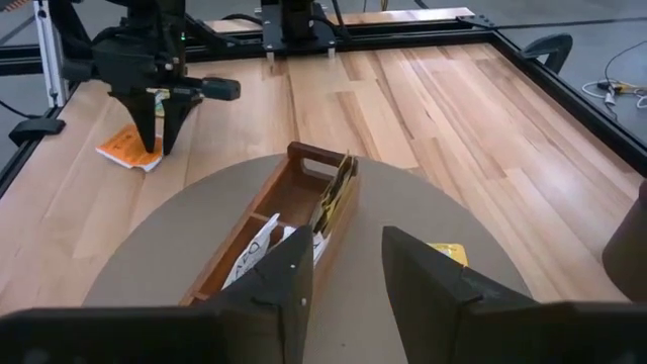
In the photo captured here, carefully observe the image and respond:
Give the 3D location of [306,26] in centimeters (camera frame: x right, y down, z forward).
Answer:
(-2.4, -26.8, 55.9)

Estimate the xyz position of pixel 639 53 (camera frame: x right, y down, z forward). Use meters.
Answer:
(2.399, -0.982, 2.456)

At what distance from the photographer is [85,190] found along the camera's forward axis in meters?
0.362

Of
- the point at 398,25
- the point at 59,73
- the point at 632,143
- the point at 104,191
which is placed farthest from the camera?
the point at 398,25

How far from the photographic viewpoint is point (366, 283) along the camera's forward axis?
28.5 cm

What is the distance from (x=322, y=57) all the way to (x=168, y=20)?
0.974 feet

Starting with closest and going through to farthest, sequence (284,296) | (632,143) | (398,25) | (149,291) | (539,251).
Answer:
(284,296) → (149,291) → (539,251) → (632,143) → (398,25)

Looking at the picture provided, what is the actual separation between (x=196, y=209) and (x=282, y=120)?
0.574 feet

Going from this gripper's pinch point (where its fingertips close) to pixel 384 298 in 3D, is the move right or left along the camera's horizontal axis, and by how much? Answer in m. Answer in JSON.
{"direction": "right", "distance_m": 0.043}

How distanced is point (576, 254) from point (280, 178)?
288 mm

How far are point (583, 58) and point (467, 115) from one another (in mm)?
2760

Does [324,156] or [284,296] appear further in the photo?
[324,156]

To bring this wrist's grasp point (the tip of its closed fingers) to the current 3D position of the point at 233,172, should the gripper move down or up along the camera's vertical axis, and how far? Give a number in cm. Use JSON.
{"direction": "up", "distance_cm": 3.2}

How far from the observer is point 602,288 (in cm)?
28.3

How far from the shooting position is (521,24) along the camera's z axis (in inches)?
112.01

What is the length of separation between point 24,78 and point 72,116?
0.170 m

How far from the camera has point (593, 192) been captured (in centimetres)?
36.0

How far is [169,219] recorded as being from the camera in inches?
13.08

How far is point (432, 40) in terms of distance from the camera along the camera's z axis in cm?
60.8

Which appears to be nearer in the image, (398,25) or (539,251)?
(539,251)

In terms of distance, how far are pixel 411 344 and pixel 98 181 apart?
400 millimetres

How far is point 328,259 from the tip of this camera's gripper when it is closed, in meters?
0.168

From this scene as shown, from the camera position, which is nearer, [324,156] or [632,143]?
[324,156]

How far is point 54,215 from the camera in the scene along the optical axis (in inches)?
13.27

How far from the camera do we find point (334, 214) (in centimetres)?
25.9

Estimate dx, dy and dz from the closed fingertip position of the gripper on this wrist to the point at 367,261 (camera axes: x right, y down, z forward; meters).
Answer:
(0.032, 0.052, 0.191)

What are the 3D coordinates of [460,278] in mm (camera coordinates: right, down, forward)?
(30, 20, 70)
